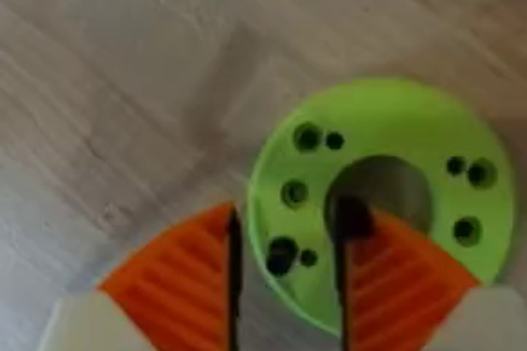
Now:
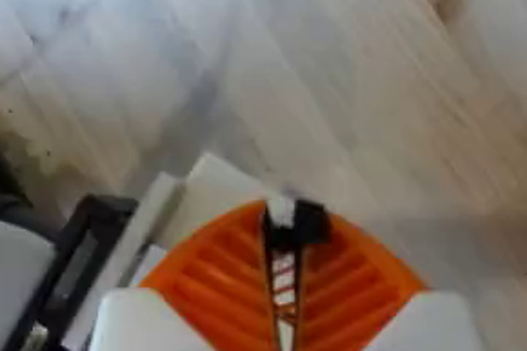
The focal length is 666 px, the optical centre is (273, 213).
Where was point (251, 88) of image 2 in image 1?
out of view
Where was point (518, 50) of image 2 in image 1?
out of view
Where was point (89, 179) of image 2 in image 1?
out of view
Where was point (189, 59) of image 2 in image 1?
out of view
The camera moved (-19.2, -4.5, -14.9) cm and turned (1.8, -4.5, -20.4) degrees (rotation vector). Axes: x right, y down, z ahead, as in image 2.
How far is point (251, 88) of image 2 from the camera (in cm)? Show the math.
Match in image 1: out of view, so can't triangulate
Depth by eye ≈ 42.6 cm
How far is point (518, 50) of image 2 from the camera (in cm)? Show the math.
Match in image 1: out of view, so can't triangulate
Depth by eye ≈ 40.6 cm
